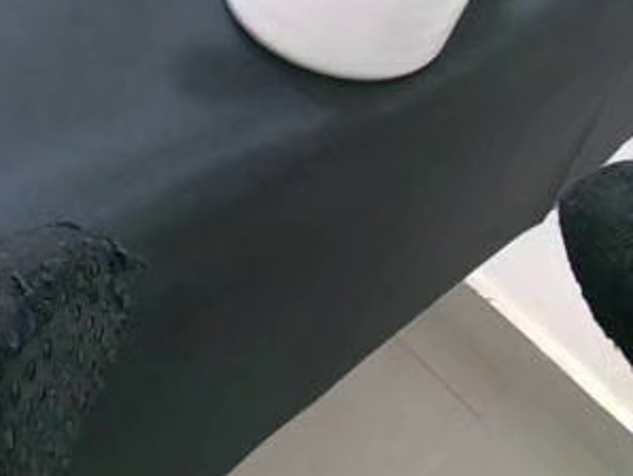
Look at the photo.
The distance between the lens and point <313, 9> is 15.8 centimeters.
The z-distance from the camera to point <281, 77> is 17.5 centimeters.
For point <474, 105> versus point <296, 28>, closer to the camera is point <296, 28>.
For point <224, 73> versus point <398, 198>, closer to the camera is point <224, 73>.
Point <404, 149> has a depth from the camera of 18.9 centimeters.
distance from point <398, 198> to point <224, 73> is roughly 5.3 centimeters
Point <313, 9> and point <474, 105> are 6.0 centimeters apart.
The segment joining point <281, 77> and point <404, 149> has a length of 3.3 centimeters.
